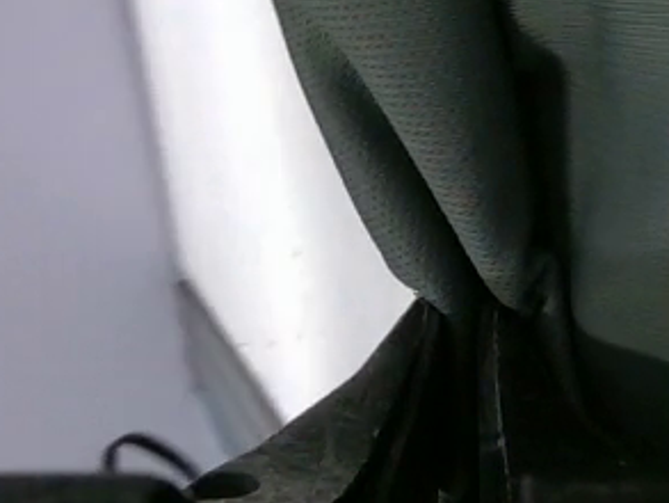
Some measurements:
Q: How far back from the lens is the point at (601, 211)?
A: around 11.7 centimetres
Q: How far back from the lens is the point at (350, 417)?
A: around 9.6 centimetres
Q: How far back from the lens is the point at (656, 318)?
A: around 11.1 centimetres
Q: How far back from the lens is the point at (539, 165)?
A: around 13.0 centimetres
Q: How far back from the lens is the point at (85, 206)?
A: around 54.6 centimetres
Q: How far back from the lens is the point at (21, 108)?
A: around 52.0 centimetres
